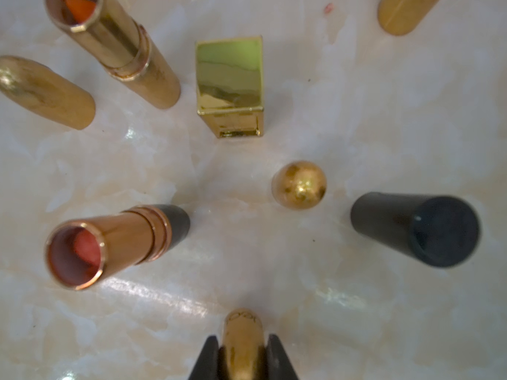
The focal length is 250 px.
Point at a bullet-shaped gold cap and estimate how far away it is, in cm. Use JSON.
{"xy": [25, 80], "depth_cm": 9.3}
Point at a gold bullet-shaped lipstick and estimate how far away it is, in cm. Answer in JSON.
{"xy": [96, 22], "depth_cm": 6.6}
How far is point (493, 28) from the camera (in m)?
0.109
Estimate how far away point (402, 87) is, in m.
0.113
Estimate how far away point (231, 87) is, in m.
0.083
